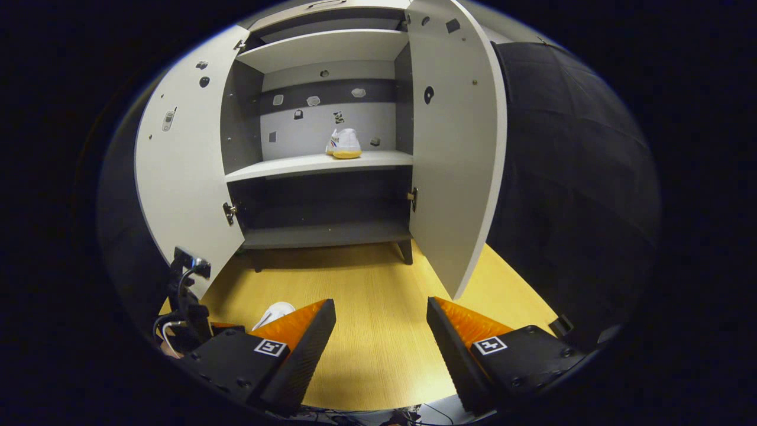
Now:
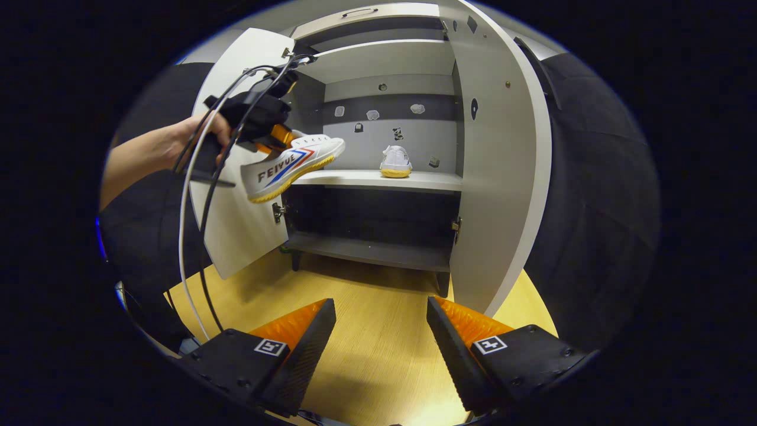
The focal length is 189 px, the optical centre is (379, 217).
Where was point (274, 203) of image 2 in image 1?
[225, 204]
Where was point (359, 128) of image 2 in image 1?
[299, 114]
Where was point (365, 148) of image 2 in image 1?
[306, 134]
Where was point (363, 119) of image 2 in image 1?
[303, 106]
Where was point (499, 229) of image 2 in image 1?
[465, 193]
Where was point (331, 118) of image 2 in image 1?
[269, 107]
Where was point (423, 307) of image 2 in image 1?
[396, 278]
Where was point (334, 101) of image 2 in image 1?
[272, 90]
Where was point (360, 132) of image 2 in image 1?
[300, 119]
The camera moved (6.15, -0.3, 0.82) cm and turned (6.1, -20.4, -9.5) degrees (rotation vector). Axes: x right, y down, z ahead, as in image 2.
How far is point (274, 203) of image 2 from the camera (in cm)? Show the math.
In image 1: (225, 204)
Lens distortion: too large to triangulate
Depth by eye ≈ 44.4 cm
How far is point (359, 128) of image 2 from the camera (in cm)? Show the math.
In image 1: (299, 114)
Lens distortion: too large to triangulate
Depth by eye ≈ 60.4 cm
